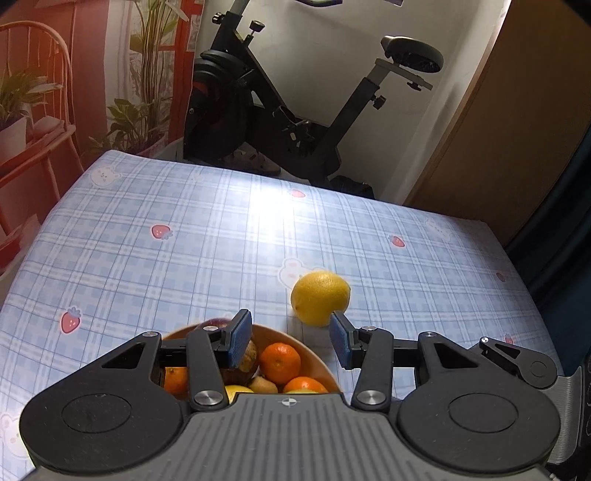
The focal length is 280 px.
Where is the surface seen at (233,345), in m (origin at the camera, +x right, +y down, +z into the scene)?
(-0.022, 0.038, 0.104)

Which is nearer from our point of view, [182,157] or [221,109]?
[221,109]

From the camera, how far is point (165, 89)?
0.771m

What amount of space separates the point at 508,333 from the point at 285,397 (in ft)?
1.595

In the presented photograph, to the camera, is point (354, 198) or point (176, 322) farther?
point (354, 198)

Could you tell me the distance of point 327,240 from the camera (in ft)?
1.264

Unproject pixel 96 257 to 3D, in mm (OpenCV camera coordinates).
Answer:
(-228, 8, 270)

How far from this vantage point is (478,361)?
0.065 metres

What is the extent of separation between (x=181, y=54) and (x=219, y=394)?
1.038 metres

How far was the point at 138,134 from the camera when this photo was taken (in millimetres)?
774

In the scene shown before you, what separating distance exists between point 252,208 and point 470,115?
513 millimetres

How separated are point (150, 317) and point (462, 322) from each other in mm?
412

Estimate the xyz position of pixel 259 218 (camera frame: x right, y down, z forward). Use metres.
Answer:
(-0.041, -0.045, 0.380)

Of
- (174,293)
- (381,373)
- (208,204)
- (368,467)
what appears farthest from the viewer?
(208,204)

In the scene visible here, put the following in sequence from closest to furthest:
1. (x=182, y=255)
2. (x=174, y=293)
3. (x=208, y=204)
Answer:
(x=174, y=293) < (x=182, y=255) < (x=208, y=204)

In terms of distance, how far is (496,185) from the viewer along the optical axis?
519mm

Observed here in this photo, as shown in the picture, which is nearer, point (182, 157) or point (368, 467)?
point (368, 467)

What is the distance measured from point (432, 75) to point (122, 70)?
1.090 m

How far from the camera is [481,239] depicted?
51.5 cm

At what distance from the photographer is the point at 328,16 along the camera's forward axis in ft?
2.748

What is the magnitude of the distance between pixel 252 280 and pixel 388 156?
112.1 centimetres

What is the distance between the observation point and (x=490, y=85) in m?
0.385

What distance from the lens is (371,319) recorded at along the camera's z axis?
1.024 feet
